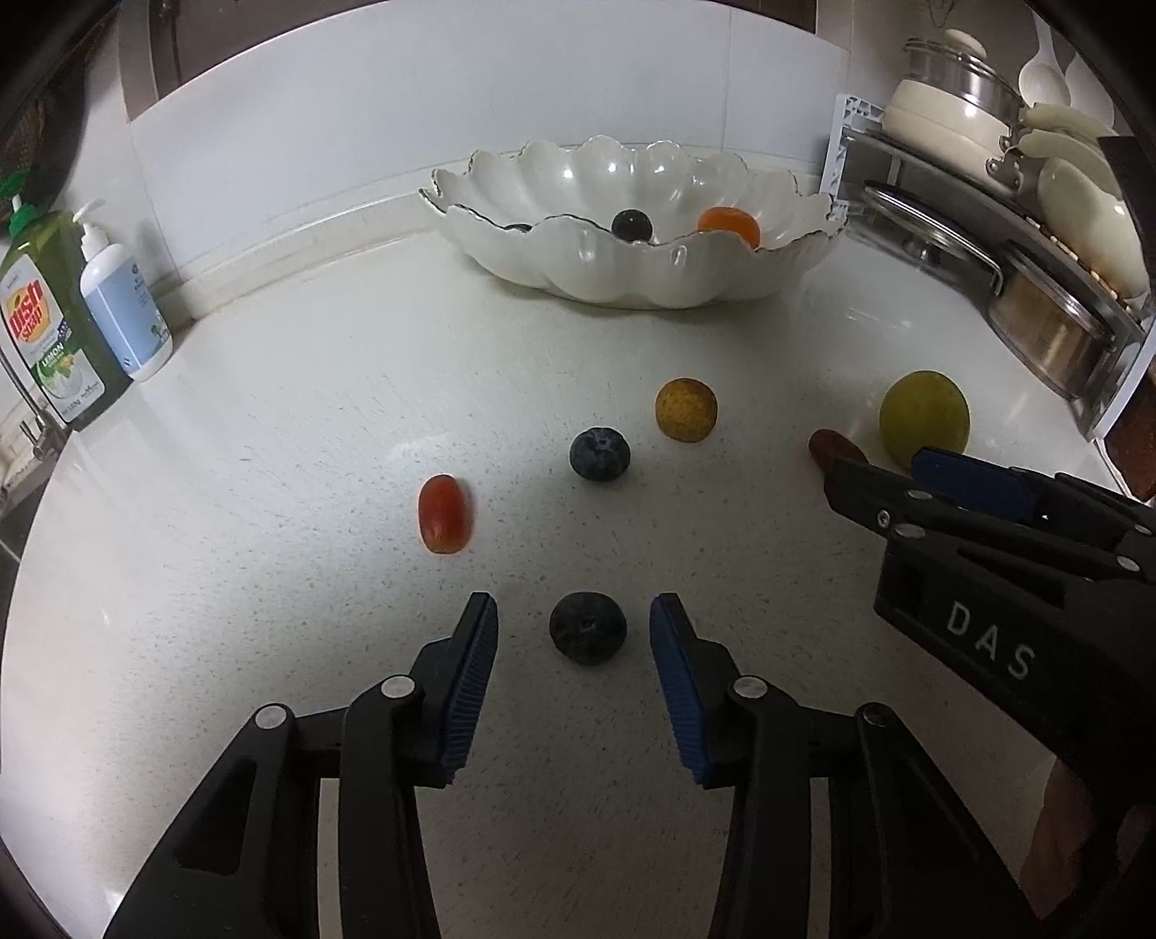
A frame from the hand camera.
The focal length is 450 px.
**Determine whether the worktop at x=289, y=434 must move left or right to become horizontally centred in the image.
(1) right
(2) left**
1

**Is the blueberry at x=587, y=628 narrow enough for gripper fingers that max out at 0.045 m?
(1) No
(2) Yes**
2

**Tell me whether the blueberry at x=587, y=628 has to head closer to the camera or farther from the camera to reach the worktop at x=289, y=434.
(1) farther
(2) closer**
1

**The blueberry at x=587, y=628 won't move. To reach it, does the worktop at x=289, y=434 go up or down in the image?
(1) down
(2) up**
1

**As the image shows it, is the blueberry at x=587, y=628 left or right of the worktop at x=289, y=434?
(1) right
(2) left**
1

